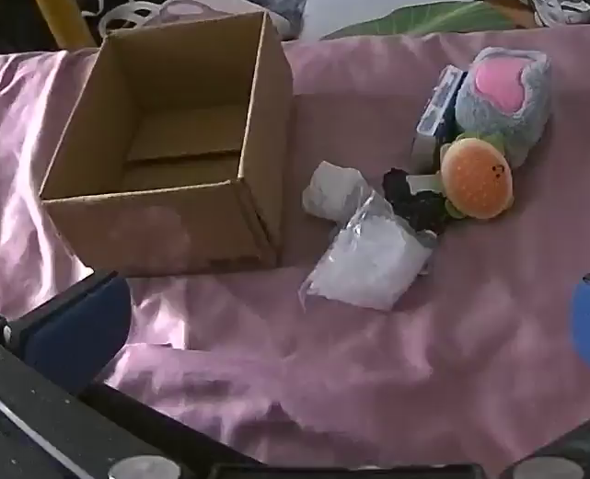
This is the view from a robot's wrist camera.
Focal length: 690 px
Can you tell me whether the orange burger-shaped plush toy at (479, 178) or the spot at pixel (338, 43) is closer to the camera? I'd say the orange burger-shaped plush toy at (479, 178).
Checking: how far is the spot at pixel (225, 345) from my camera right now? It's about 45.2 cm away.
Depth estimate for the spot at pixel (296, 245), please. Its depth is about 49.6 cm.
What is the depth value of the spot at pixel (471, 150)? Roughly 45.9 cm from the viewpoint.
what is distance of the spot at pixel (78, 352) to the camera The depth is 10.7 cm.
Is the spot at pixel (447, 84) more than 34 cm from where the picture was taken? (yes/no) Yes.
